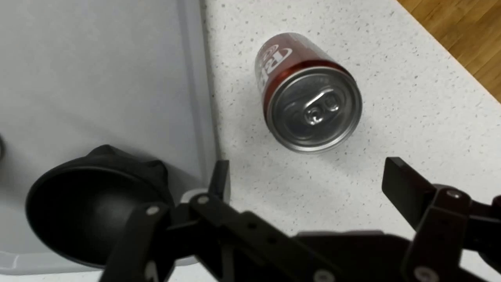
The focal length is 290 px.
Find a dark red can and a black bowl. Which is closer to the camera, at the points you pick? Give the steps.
Dark red can: at (309, 98), depth ≈ 16.3 cm
Black bowl: at (90, 211), depth ≈ 28.0 cm
Comparison: 16.3 < 28.0
Answer: dark red can
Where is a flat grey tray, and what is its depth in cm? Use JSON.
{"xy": [118, 78], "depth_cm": 24.7}
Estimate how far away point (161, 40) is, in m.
0.234
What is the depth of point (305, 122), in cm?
17.0
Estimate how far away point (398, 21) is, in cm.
23.7
